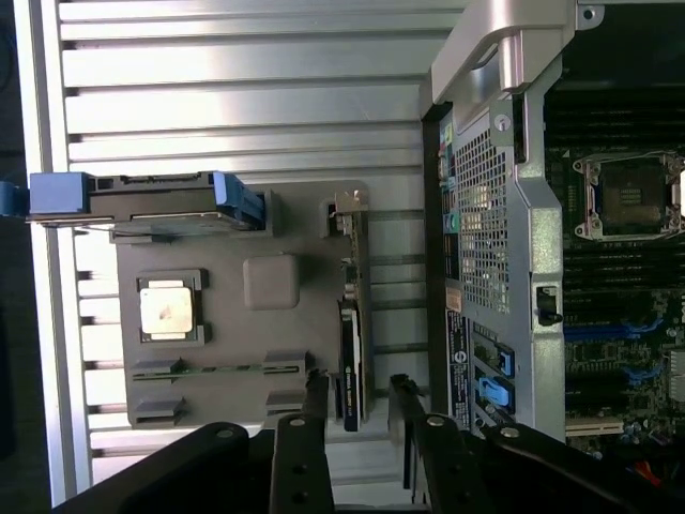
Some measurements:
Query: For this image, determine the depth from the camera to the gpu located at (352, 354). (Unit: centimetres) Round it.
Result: ~29 cm
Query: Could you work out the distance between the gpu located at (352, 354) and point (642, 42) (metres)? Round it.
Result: ~0.27 m
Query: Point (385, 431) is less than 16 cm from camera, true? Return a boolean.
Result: false
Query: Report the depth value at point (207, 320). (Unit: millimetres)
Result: ~365 mm
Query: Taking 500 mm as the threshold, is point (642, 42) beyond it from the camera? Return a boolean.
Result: false
